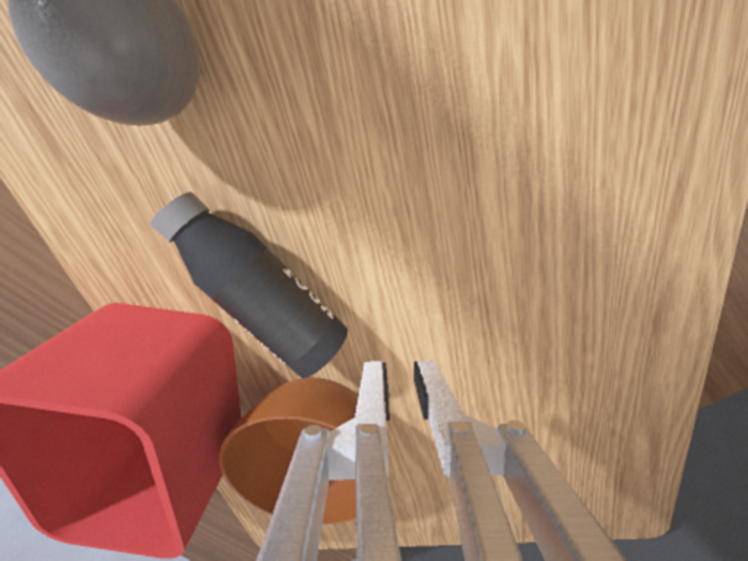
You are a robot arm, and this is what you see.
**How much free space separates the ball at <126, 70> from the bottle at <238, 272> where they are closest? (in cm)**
4 cm

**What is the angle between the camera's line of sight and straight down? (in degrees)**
27 degrees

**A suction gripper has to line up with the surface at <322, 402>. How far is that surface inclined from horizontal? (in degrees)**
76 degrees

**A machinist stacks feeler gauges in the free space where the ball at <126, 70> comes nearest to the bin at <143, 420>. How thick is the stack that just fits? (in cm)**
13 cm

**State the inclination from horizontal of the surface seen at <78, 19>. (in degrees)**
22 degrees

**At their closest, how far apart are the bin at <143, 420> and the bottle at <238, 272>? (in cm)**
4 cm

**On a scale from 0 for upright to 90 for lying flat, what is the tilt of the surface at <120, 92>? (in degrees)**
42 degrees

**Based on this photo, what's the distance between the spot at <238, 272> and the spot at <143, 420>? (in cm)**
9 cm

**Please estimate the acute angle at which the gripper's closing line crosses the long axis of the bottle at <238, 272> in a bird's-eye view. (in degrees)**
51 degrees

